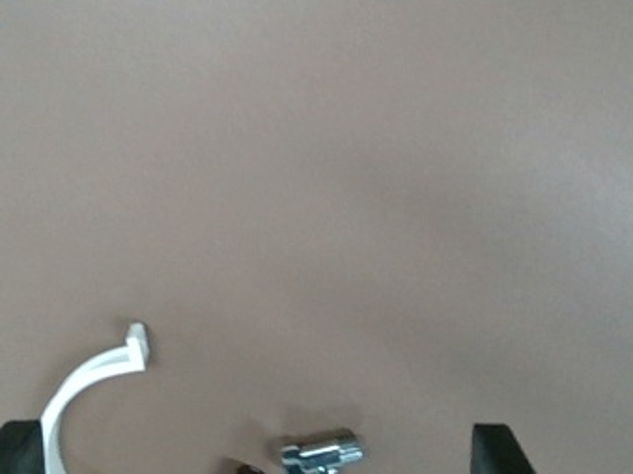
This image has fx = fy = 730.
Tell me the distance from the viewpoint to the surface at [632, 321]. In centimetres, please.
54.0

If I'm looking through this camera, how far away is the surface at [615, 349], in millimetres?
545

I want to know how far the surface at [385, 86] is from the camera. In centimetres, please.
49.2

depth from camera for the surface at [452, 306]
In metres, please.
0.534

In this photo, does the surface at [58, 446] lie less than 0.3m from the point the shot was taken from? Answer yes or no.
No

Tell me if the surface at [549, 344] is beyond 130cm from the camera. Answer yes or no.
No

